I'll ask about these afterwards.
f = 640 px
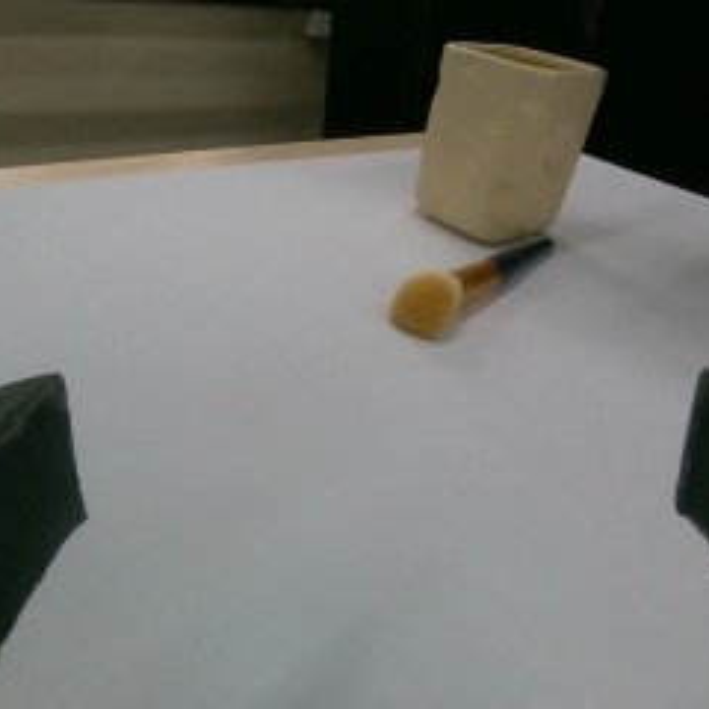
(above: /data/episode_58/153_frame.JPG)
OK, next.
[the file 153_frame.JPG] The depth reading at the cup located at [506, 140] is 37.6 cm.
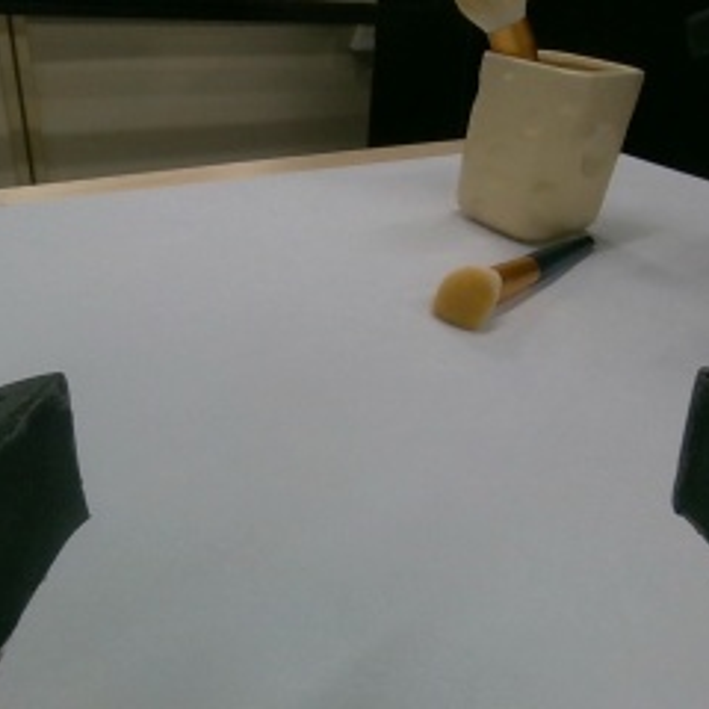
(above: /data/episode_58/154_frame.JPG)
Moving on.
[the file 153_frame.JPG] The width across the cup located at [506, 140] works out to 9.4 cm.
